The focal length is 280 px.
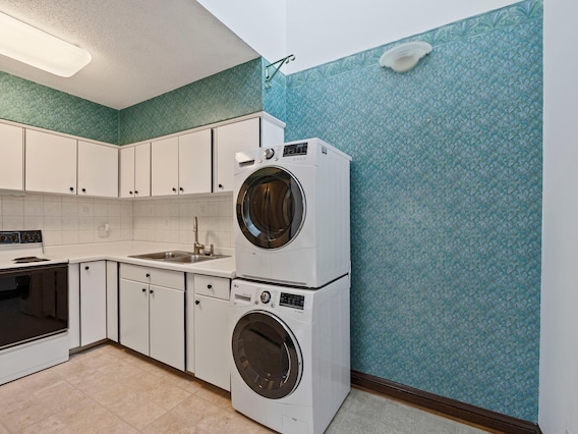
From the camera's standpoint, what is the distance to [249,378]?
5.69ft

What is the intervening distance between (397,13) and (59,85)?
124 inches

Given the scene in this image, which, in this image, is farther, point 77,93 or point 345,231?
point 77,93

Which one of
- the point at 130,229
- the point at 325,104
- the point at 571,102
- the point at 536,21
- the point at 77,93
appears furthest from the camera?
the point at 130,229

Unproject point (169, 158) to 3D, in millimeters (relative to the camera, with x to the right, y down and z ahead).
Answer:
(-1213, -593, 2803)

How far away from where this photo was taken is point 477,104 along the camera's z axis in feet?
5.93

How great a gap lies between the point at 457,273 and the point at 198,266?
180 centimetres

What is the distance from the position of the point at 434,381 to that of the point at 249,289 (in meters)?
1.42

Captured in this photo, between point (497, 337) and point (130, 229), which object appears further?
point (130, 229)

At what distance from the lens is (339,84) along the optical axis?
229 centimetres

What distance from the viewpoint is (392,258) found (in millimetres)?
2073

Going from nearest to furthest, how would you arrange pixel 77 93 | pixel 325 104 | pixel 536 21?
pixel 536 21
pixel 325 104
pixel 77 93

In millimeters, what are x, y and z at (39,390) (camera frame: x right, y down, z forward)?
(-1849, 1282, 2023)

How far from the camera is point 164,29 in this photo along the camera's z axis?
196 centimetres

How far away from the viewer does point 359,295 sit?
7.18 ft

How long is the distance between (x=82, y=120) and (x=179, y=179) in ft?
4.64

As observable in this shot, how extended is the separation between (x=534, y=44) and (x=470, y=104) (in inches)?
16.4

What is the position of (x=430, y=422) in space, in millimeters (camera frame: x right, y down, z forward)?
(898, 1299, 1799)

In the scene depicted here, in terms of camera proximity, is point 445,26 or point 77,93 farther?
point 77,93

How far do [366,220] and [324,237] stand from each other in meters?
0.62

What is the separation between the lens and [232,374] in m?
1.82

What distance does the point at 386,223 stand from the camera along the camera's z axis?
2.10m

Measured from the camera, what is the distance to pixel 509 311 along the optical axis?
1727mm
